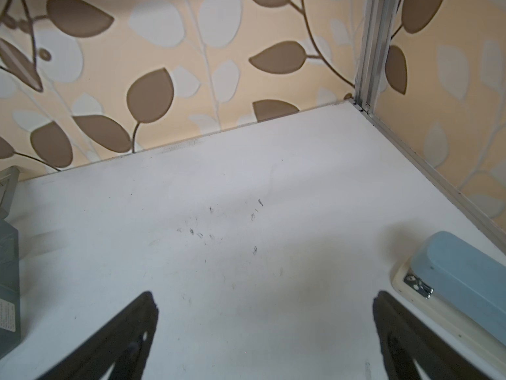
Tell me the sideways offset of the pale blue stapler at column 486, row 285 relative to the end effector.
Right by 6.1 in.

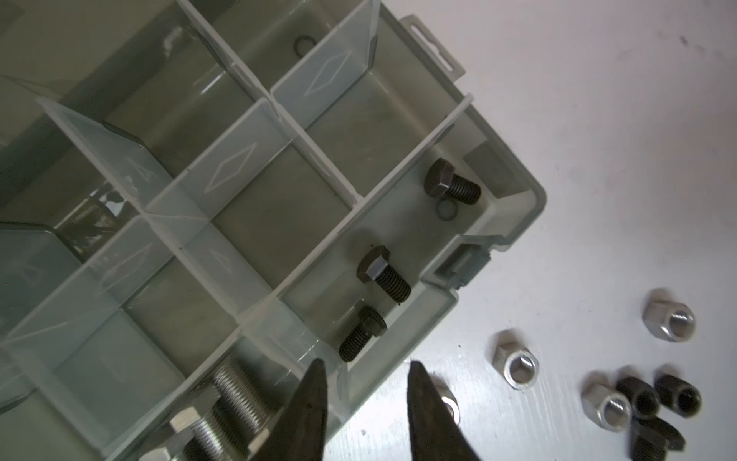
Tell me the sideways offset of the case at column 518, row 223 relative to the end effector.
Right by 3.1 in.

